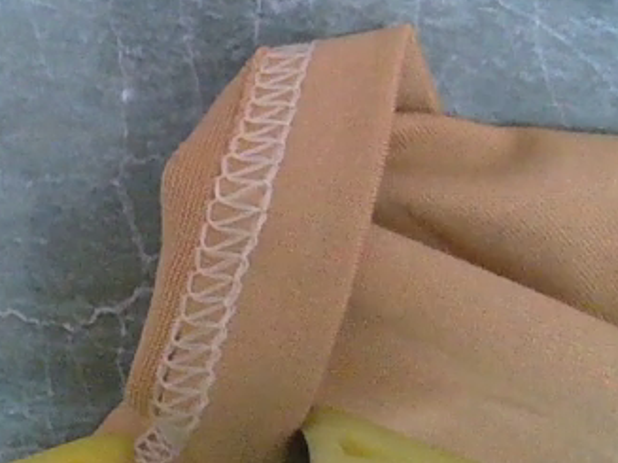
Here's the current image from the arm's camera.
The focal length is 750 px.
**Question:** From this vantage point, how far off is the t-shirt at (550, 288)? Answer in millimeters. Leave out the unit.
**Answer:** 107

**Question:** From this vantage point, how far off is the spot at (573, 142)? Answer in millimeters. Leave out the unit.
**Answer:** 104

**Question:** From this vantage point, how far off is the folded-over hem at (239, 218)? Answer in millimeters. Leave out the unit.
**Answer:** 85

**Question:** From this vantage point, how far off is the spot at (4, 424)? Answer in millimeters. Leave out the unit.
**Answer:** 106

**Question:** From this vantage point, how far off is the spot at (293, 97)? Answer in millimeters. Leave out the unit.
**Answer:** 88

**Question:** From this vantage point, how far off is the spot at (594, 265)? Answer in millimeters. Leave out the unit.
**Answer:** 106

